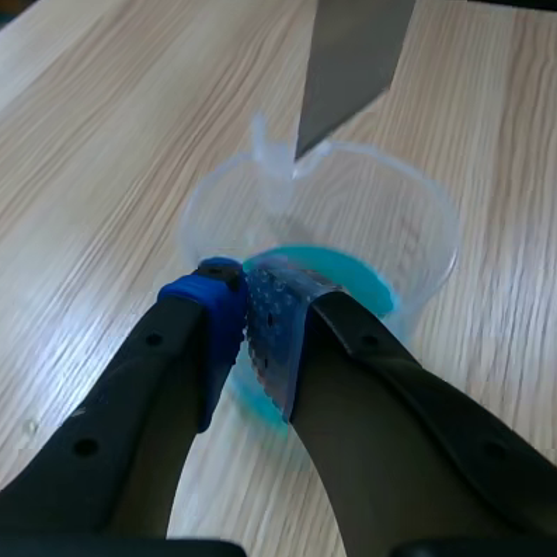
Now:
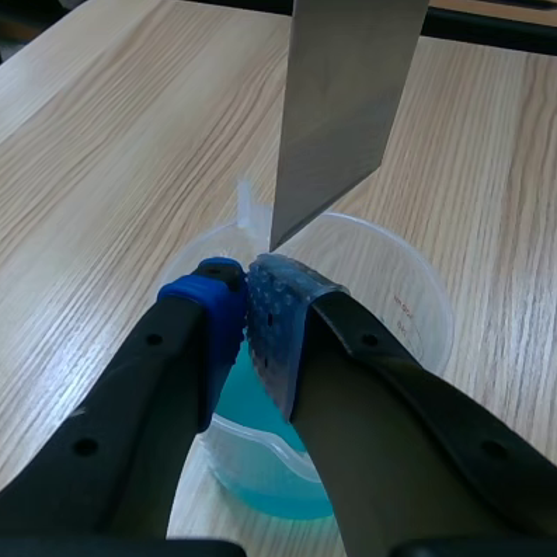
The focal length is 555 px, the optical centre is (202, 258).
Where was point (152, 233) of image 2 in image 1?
[160, 186]
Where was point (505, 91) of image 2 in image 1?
[497, 46]
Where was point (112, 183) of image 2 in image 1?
[119, 140]
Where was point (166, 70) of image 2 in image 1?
[165, 33]
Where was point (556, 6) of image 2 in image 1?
out of view
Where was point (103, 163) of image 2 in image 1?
[108, 122]
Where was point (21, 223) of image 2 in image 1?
[32, 181]
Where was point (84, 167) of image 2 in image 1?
[90, 126]
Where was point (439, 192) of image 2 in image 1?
[435, 142]
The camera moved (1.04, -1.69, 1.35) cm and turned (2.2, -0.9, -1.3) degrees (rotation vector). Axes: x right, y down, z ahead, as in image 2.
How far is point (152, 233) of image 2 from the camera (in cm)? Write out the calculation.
In image 1: (160, 186)
Lens distortion: small
With the camera's turn undone = (160, 186) rotated by (-2.2, 0.9, 1.3) degrees = (170, 207)
Disparity in y = 207 - 233 = -26 px
Pixels from centre = 207 - 258 = -51 px
Depth = (focal length * move down - pixels from centre * move ahead) / disparity = (555 * (-1.69) - (-51) * 1.35) / (-26) = (-937.95 - (-68.85)) / (-26) = -869.1 / (-26) = 33.4 cm
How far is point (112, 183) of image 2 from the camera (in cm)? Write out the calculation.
In image 1: (119, 140)
Lens distortion: small
With the camera's turn undone = (119, 140) rotated by (-2.2, 0.9, 1.3) degrees = (131, 161)
Disparity in y = 161 - 183 = -22 px
Pixels from centre = 161 - 258 = -97 px
Depth = (focal length * move down - pixels from centre * move ahead) / disparity = (555 * (-1.69) - (-97) * 1.35) / (-22) = (-937.95 - (-130.95)) / (-22) = -807 / (-22) = 36.7 cm
